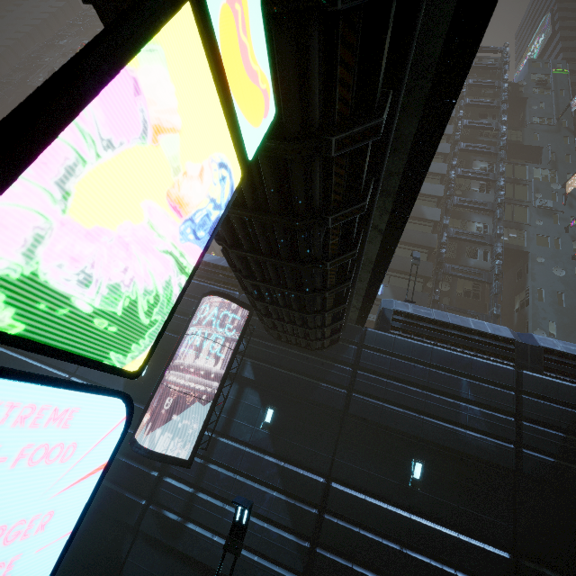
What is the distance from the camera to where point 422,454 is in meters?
10.5

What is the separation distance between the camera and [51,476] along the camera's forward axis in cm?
92

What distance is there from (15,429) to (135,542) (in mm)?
13617

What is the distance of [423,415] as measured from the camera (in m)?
11.0

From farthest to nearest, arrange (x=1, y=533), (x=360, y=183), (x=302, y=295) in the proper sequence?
(x=302, y=295) > (x=360, y=183) > (x=1, y=533)

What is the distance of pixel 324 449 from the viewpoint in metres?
10.9

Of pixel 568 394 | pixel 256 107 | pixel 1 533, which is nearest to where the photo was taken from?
pixel 1 533

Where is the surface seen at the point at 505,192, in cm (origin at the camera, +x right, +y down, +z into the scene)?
(2100, -926, 2783)

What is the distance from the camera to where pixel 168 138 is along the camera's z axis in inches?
40.9

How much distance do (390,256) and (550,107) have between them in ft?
149

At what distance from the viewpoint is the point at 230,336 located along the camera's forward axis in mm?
13039

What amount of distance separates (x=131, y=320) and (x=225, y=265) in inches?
575

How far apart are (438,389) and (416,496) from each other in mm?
3778

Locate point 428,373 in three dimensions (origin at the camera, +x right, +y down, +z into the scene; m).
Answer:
(5.62, 3.43, 11.48)

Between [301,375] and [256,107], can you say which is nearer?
[256,107]

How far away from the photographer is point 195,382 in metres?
12.5

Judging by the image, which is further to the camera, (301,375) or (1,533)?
(301,375)

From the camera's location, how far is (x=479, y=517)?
9.56m

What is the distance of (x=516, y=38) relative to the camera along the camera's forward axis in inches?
2554

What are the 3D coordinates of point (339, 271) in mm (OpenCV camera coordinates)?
(1205, -388, 6707)

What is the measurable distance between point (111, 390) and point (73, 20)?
91549 mm

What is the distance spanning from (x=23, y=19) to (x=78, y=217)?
11332 centimetres

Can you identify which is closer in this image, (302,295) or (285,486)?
(302,295)
